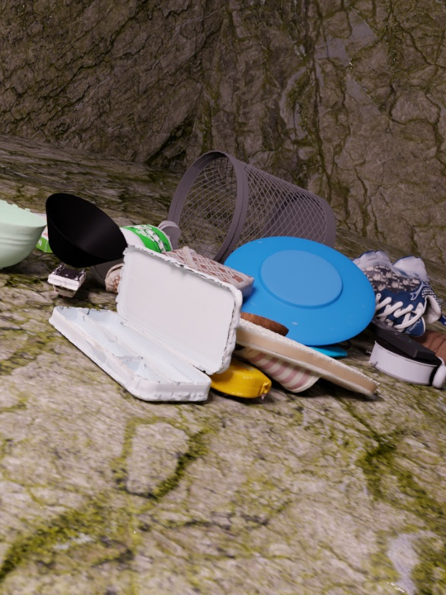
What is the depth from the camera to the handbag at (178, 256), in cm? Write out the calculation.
Edge pixels: (106, 274), (254, 279)
True size parallel to the image plane ≈ 19.5 cm
Size in pixels = sqrt((254 - 106)^2 + (279 - 274)^2) = 148 px
Focal length ≈ 760 px
Depth = focal length * true size / size in pixels = 760 * 19.5 / 148 = 100.1 cm
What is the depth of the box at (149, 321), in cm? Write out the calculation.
Edge pixels: (53, 309), (210, 382)
True size parallel to the image plane ≈ 17.8 cm
Size in pixels = sqrt((210 - 53)^2 + (382 - 309)^2) = 173 px
Depth = focal length * true size / size in pixels = 760 * 17.8 / 173 = 78.2 cm
